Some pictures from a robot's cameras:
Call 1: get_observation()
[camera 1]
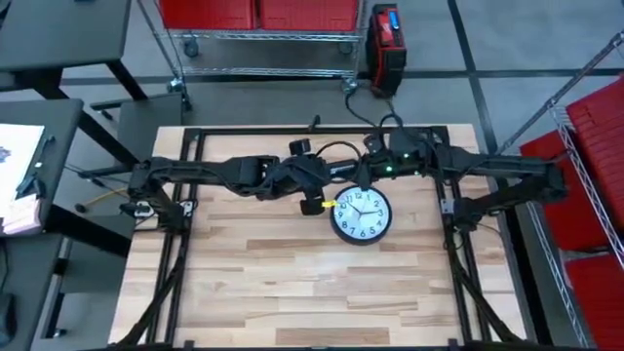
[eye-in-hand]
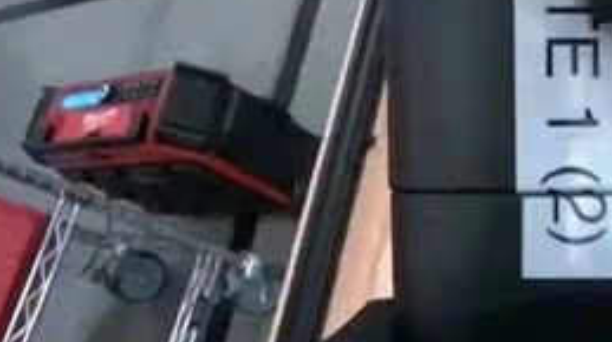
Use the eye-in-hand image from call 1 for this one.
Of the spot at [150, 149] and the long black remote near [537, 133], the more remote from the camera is the spot at [150, 149].
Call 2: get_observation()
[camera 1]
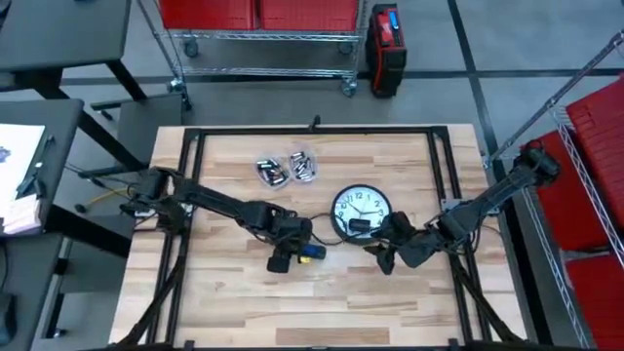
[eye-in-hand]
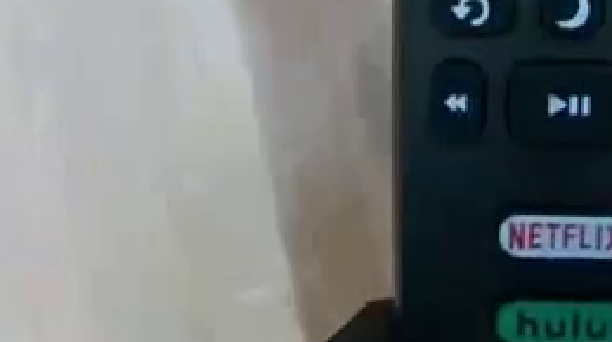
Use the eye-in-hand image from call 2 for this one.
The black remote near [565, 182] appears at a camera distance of 8.2 cm.
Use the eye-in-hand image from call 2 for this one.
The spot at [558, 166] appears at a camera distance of 8.2 cm.
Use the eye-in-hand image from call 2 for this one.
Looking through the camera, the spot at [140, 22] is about 14.4 cm away.
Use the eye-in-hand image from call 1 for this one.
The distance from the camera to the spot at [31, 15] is 296.5 cm.
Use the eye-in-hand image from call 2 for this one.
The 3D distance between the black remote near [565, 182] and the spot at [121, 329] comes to 9.2 cm.
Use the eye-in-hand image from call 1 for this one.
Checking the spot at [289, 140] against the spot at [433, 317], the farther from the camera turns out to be the spot at [289, 140].
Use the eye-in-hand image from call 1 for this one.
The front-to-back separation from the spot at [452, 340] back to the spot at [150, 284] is 163.1 cm.
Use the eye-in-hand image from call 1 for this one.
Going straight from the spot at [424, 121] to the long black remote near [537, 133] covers 1.3 cm.
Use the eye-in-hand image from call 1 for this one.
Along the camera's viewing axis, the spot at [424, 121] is 8.8 cm out.
